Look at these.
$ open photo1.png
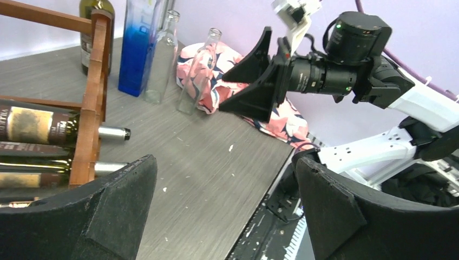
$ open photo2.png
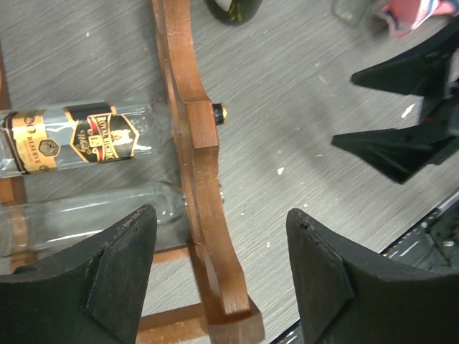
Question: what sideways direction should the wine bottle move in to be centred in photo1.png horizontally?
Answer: right

